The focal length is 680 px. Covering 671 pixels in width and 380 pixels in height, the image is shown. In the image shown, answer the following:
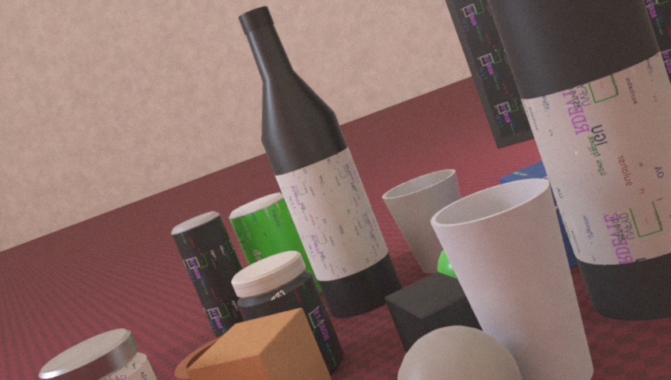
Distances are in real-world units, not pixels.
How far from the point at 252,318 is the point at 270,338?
11.1 cm

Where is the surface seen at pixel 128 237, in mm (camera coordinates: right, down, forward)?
(-689, 159, 2264)

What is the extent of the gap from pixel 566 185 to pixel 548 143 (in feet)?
0.096

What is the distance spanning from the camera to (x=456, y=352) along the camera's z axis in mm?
343

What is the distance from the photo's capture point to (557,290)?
37.2 cm

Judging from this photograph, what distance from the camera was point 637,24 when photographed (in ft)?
1.319

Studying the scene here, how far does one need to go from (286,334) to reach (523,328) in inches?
5.66

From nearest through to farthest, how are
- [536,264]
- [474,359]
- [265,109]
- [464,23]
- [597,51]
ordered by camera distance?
[474,359] → [536,264] → [597,51] → [265,109] → [464,23]

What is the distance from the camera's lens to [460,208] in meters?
0.421

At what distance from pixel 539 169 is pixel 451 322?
0.685 ft

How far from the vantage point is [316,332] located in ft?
1.718

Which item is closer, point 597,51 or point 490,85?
point 597,51

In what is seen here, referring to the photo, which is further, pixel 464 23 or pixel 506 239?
pixel 464 23

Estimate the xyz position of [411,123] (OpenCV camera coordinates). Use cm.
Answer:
(26.4, -23.1, 238.0)

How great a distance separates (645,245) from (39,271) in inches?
89.38

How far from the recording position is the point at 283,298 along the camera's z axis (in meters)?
0.512

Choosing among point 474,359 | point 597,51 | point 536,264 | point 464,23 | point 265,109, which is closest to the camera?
point 474,359

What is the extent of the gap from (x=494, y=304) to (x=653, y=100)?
0.158 m

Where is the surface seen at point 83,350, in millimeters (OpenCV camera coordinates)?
(-150, 96, 406)

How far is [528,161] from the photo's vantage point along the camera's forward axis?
1.032 meters

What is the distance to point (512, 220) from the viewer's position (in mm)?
358

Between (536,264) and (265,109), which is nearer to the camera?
(536,264)

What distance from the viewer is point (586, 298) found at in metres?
0.493
